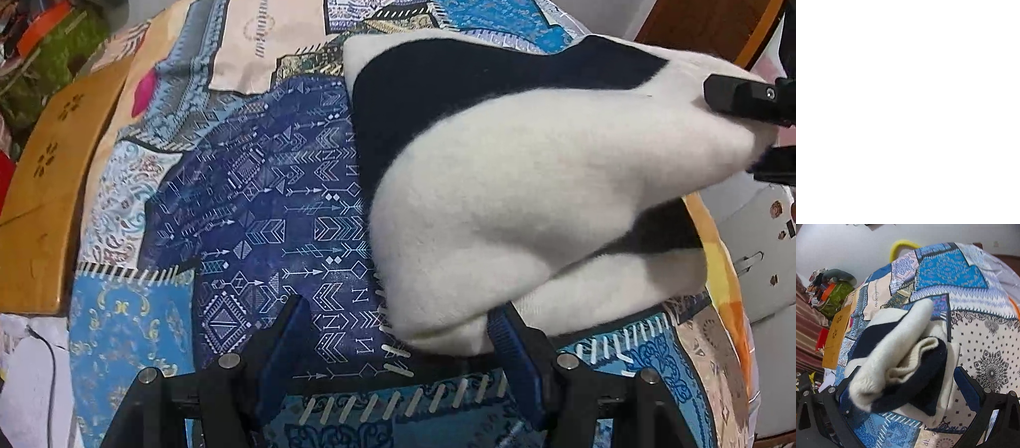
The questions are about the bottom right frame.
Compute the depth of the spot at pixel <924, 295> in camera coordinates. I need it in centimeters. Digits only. 29.8
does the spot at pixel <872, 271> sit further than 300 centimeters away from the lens nope
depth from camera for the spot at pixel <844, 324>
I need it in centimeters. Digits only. 65.8
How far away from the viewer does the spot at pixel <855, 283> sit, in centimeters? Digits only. 141.0
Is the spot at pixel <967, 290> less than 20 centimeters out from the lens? nope
